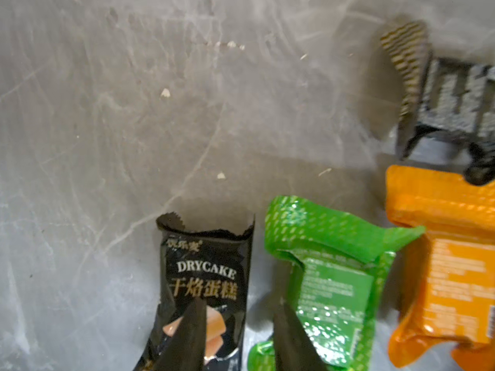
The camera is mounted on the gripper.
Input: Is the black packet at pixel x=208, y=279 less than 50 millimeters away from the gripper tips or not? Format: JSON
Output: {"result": true}
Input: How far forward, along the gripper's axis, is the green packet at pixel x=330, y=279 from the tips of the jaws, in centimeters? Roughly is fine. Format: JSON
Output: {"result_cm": 2}
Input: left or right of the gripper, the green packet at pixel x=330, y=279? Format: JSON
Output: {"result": "right"}
